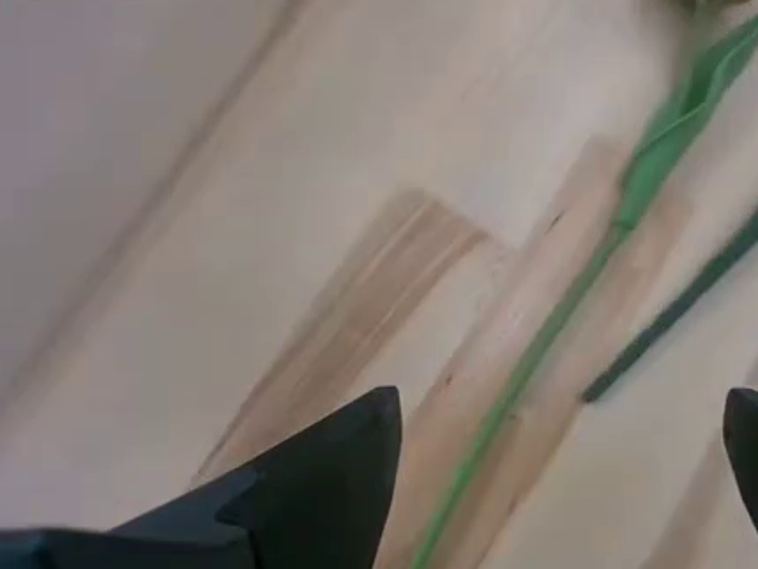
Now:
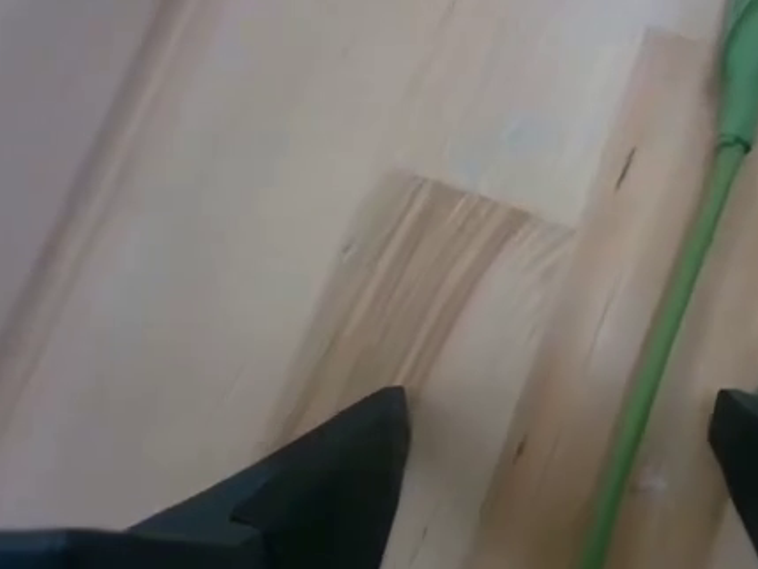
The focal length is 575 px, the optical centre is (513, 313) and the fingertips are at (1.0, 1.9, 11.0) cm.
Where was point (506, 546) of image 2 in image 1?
[422, 439]
